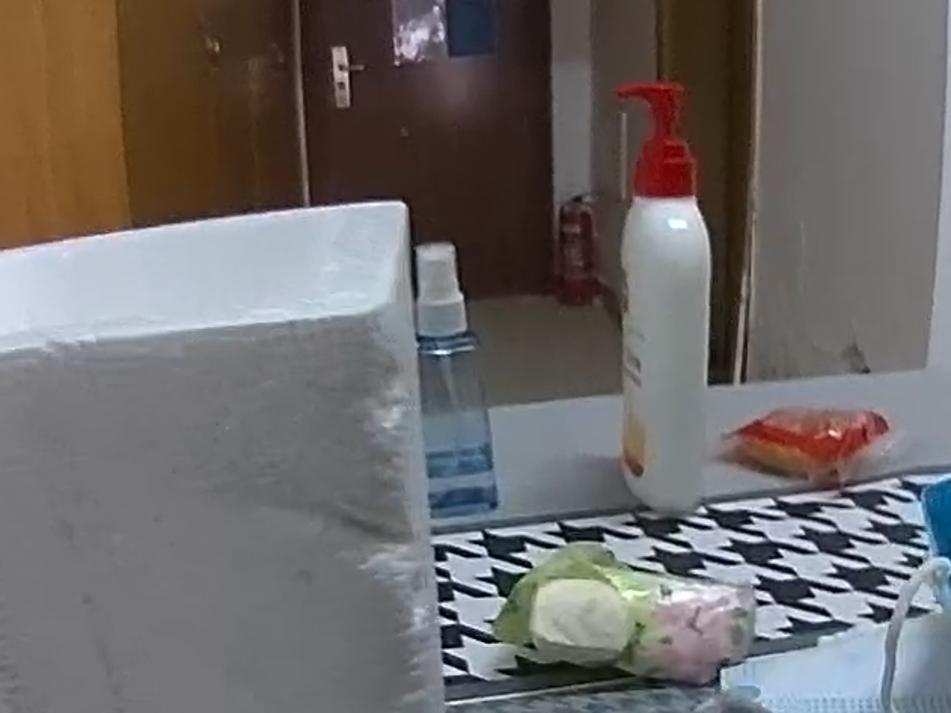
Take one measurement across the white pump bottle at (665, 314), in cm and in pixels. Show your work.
Physical size ≈ 20.3 cm
Endpoints: (663, 79), (667, 514)
Apparent size = √((667 - 663)² + (514 - 79)²) = 435 px
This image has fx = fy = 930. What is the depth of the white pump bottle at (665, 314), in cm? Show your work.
Depth = focal length × physical size / apparent size = 930 × 20.3 / 435 = 43.4 cm
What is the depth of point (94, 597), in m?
0.18
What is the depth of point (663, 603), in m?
0.32
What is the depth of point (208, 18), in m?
1.73
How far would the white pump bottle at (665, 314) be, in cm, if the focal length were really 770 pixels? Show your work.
Depth = focal length × physical size / apparent size = 770 × 20.3 / 435 = 35.9 cm
